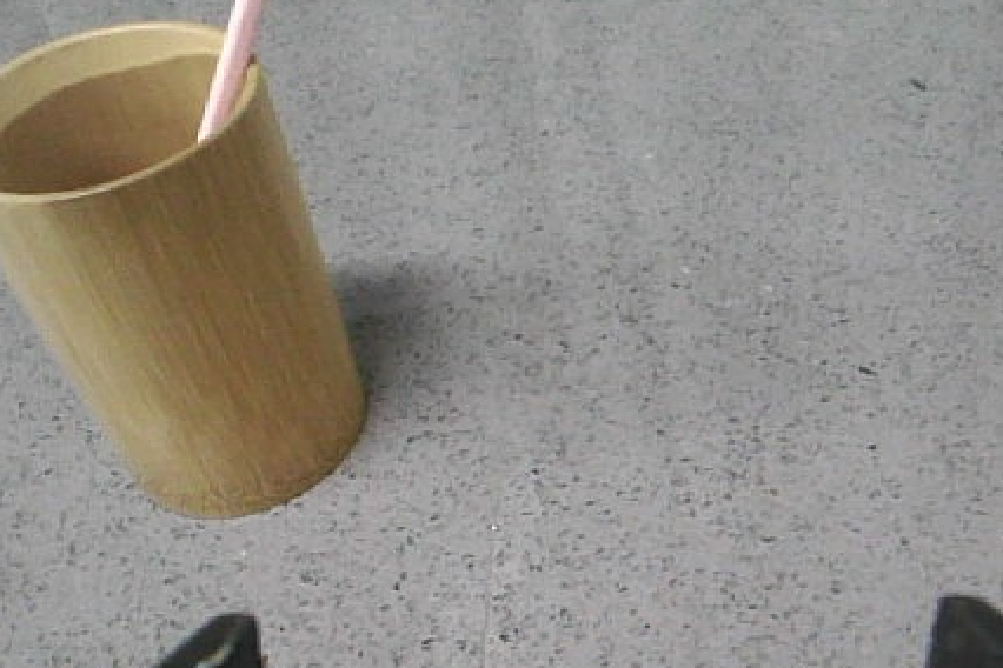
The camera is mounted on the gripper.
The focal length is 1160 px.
approx. length of the bamboo cup (cm): 14.4
the bamboo cup_width (cm): 7.7
